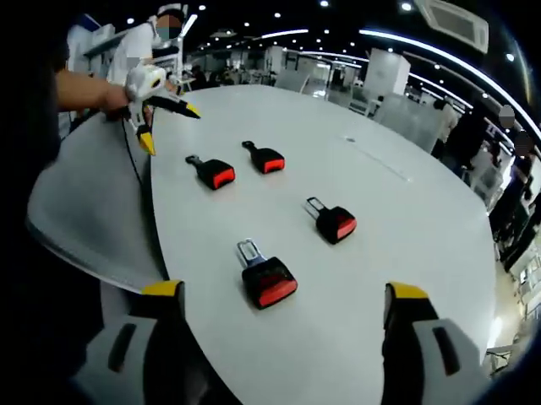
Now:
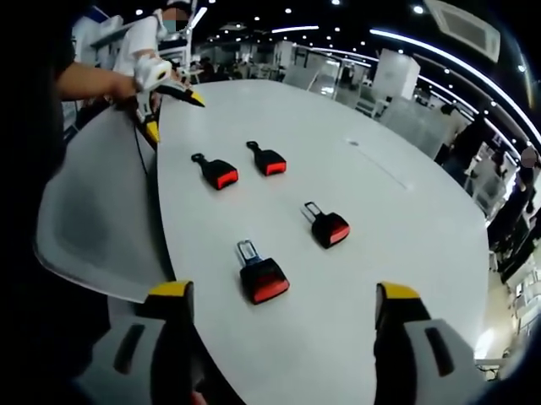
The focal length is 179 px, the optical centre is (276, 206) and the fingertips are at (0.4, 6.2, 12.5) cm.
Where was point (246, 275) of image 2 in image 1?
[249, 277]
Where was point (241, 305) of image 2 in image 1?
[245, 311]
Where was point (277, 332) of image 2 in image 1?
[287, 337]
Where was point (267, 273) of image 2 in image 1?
[272, 274]
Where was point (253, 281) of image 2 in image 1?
[257, 283]
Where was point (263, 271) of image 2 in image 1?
[267, 272]
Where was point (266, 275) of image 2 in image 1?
[271, 276]
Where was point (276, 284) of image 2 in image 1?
[283, 286]
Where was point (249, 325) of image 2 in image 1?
[255, 331]
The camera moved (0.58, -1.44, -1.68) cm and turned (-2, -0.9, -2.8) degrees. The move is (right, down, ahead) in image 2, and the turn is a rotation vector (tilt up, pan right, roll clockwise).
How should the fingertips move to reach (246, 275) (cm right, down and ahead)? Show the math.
Match in image 1: (249, 277)
Lens distortion: small
With the camera's turn undone = (249, 277) rotated by (2, 0.9, 2.8) degrees = (249, 268)
Shift in y = 268 - 275 = -7 px, too small to triangulate
Estimated depth: about 19.9 cm
Right of the camera: about -3.5 cm
Down from the camera: about 8.2 cm
Offset = (right, down, depth) - fingertips = (-3.5, 8.2, 19.9) - (0.4, 6.2, 12.5) = (-3.9, 2.0, 7.4) cm
Between the fingers? no
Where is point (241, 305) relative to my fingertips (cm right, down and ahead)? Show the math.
Match in image 1: (245, 311)
Lens distortion: too large to triangulate
Estimated depth: about 18.9 cm
Right of the camera: about -4.2 cm
Down from the camera: about 12.0 cm
Offset = (right, down, depth) - fingertips = (-4.2, 12.0, 18.9) - (0.4, 6.2, 12.5) = (-4.6, 5.8, 6.4) cm
Between the fingers? no
